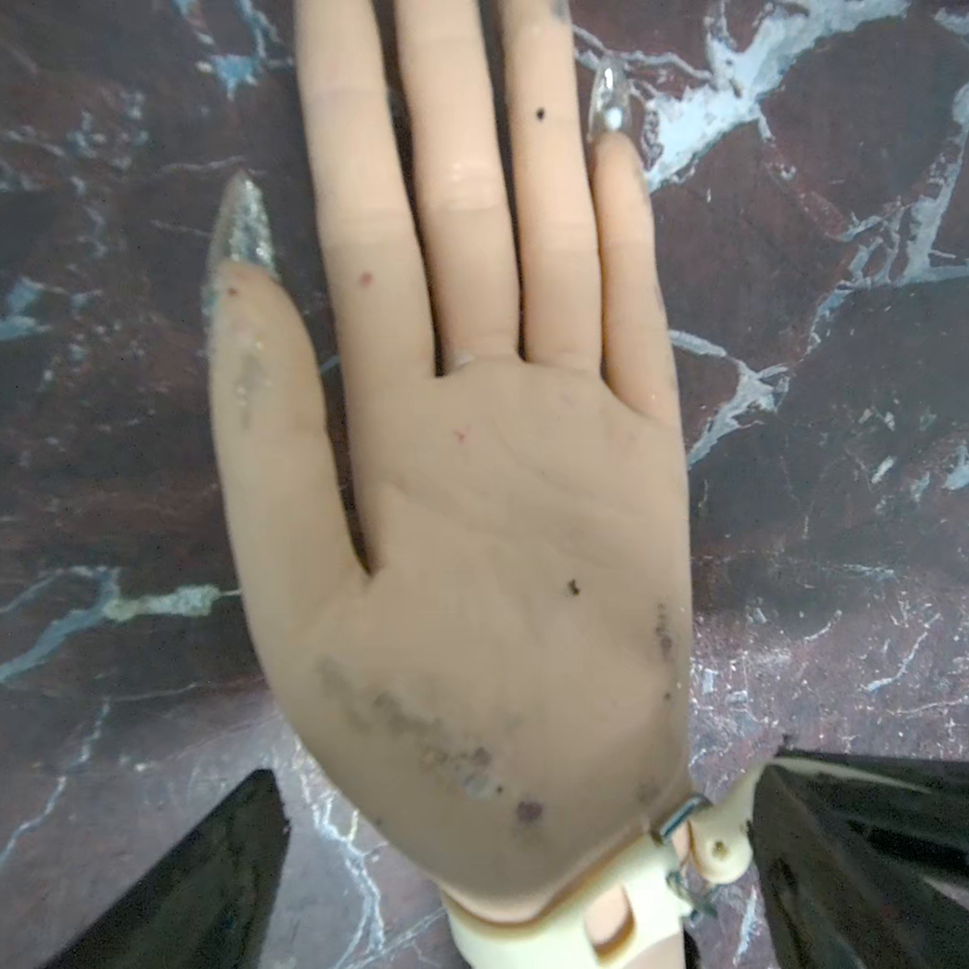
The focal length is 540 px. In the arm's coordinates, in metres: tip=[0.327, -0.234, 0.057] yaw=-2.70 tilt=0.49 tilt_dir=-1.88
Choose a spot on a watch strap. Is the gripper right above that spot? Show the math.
Watch strap: at (569, 922)
Spot straight below the gripper: (515, 790)
Error right in the image ~ 0.009 m
Error up in the image ~ -0.023 m
Image right, in the arm's axes = (cos(yaw), sin(yaw)) = (cos(-2.70), sin(-2.70)) = (-0.904, -0.427)
Image up, in the arm's axes = (-sin(yaw), cos(yaw)) = (0.427, -0.904)
Move = error right * image right + error up * image up = 0.009 * (-0.904, -0.427) + (-0.023) * (0.427, -0.904) = (-0.018, 0.017) m
Goal = tip + move = (0.327, -0.234) + (-0.018, 0.017) = (0.309, -0.217) m
Length of the move = sqrt((-0.018)**2 + 0.017**2) = 0.025 m
Lined up (within 0.02 m)? 0.025 >= 0.02, so no
